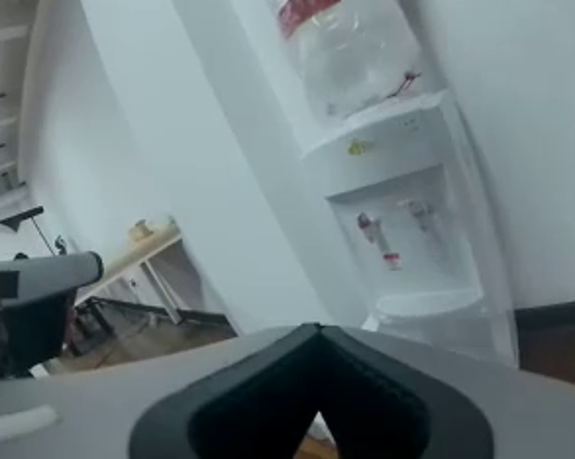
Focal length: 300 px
Can you tell how far the dispenser @ x=401, y=220 is from the camera?

It's roughly 539 mm from the lens.

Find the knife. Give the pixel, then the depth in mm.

This photo doesn't show any knife.

